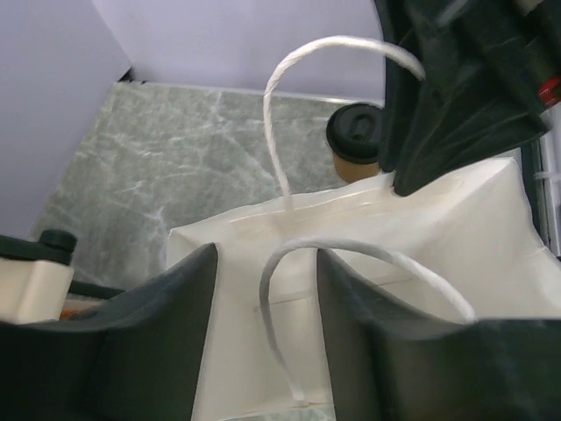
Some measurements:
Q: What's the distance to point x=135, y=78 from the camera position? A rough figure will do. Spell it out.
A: sixty-nine centimetres
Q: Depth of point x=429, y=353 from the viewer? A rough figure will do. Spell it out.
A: three centimetres
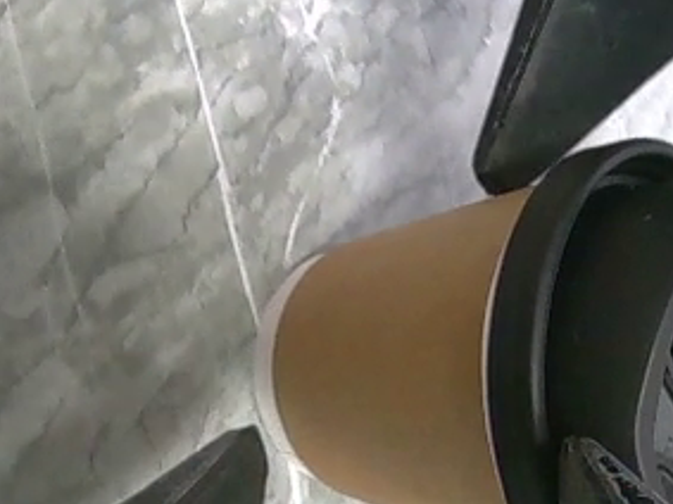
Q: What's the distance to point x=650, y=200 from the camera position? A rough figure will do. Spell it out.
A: sixteen centimetres
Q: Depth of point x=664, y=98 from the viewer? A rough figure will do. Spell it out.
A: thirty-four centimetres
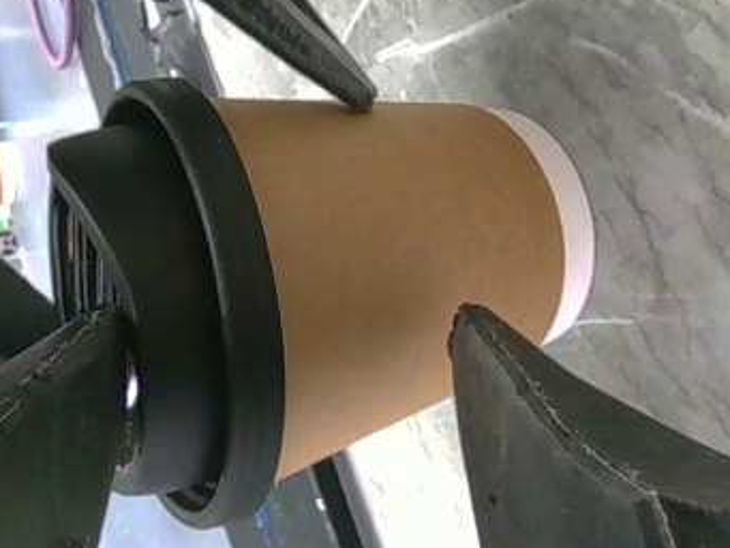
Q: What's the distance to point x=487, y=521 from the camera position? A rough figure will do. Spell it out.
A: twelve centimetres
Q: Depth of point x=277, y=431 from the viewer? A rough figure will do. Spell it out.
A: fourteen centimetres
